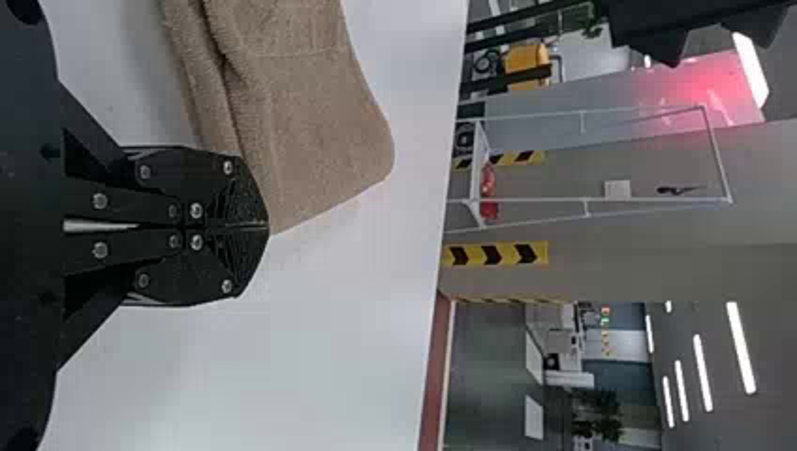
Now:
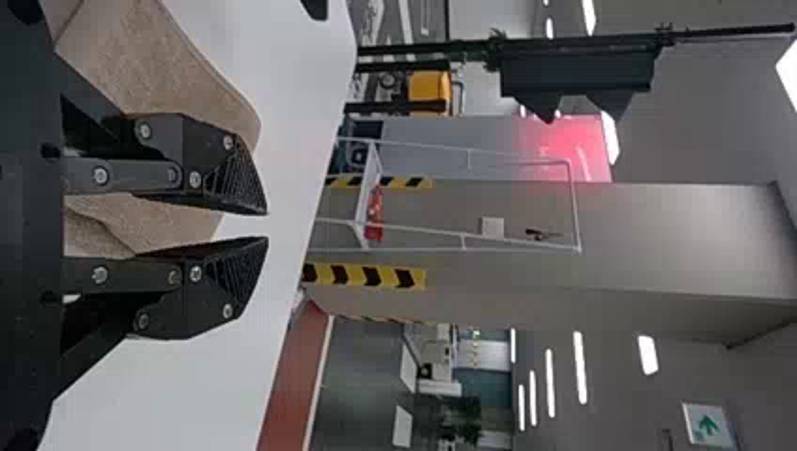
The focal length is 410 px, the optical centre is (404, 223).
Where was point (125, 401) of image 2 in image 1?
[334, 285]
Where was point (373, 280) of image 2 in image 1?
[493, 258]
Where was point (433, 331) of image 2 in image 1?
[557, 318]
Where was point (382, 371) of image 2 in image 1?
[507, 359]
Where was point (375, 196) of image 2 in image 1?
[486, 174]
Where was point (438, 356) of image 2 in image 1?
[565, 345]
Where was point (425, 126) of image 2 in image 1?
[528, 97]
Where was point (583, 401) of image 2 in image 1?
[750, 390]
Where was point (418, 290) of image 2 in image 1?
[541, 264]
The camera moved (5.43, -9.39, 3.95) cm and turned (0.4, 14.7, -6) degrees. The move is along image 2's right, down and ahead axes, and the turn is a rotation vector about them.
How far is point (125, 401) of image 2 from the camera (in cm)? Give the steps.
Match in image 1: (334, 285)
Lens distortion: small
Corrected for the turn = (334, 285) rotated by (-0.4, -14.7, 6) degrees = (211, 279)
Shift in y = 279 - 401 = -122 px
Pixels from centre = 279 - 223 = 56 px
Depth = (focal length × move down - pixels from centre × move ahead) / shift = (410 × (-9.39) - 56 × 3.95) / (-122) = (-3849.9 - 221.2) / (-122) = -4071.1 / (-122) = 33.4 cm
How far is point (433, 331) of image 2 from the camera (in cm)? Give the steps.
Match in image 1: (557, 318)
Lens distortion: small
Corrected for the turn = (557, 318) rotated by (-0.4, -14.7, 6) degrees = (436, 325)
Shift in y = 325 - 331 = -6 px, too small to triangulate
Estimated depth ≈ 751.0 cm
